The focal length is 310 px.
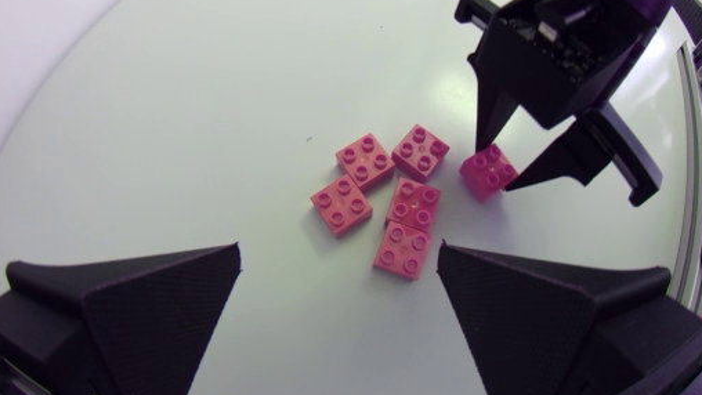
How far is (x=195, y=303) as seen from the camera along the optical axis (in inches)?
3.05

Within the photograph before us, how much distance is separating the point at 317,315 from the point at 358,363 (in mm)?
45

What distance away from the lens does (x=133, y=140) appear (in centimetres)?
26.1

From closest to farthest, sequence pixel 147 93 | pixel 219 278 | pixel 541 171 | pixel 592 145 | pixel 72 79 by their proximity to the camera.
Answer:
pixel 219 278, pixel 592 145, pixel 541 171, pixel 147 93, pixel 72 79

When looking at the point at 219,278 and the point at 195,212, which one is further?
the point at 195,212

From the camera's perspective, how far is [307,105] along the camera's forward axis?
260 mm

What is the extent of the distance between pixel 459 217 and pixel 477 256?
14.3 centimetres

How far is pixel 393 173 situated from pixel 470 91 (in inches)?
4.30

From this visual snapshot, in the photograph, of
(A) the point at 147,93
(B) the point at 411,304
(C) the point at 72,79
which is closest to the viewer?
(B) the point at 411,304

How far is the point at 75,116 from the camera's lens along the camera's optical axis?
28.2 cm

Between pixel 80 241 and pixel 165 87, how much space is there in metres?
0.189

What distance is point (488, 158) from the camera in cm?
21.0

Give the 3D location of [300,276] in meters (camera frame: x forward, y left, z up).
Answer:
(0.217, 0.035, -0.057)

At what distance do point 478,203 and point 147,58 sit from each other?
39.4 centimetres

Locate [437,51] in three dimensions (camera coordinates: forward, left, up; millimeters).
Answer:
(273, -85, 139)

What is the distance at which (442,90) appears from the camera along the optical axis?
25.8 centimetres

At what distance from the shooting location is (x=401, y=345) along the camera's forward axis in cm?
19.9

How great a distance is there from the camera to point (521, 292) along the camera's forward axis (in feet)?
0.211

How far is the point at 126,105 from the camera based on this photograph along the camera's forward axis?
276 millimetres

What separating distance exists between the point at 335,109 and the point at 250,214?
111 millimetres

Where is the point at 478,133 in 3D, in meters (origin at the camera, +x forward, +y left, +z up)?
(0.202, -0.089, 0.043)

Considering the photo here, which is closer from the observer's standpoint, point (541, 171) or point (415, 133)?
point (541, 171)
